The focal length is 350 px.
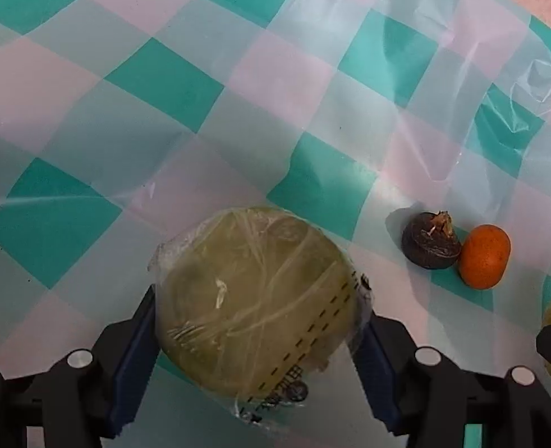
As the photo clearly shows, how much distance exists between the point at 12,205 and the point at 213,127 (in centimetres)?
11.6

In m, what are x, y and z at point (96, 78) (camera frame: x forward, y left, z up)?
(0.144, 0.088, 0.071)

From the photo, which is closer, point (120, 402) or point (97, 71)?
point (120, 402)

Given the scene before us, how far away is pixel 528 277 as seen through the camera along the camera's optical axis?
0.214 meters

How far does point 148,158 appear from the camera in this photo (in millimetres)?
161

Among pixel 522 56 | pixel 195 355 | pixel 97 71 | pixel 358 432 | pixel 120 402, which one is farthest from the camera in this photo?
pixel 522 56

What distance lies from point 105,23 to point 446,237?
242mm

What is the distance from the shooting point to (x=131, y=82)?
15.7 centimetres

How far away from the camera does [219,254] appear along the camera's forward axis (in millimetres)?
101

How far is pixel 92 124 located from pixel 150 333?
0.104 m

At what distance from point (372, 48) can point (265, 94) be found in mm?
86

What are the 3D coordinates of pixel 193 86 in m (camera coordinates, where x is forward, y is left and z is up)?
(0.183, 0.047, 0.078)

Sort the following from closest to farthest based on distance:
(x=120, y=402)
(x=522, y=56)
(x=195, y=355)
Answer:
(x=120, y=402) < (x=195, y=355) < (x=522, y=56)

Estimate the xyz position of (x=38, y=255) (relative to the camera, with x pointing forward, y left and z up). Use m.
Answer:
(0.133, 0.109, -0.016)

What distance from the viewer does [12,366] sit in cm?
9.9

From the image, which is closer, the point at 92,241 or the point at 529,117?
the point at 92,241

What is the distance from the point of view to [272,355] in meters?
0.085

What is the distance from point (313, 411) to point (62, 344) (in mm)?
106

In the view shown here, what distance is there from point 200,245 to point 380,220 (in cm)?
14.2

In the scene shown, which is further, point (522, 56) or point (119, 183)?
point (522, 56)

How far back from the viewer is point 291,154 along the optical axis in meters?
0.209

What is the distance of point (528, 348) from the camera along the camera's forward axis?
0.179 meters

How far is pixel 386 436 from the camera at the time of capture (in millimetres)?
126
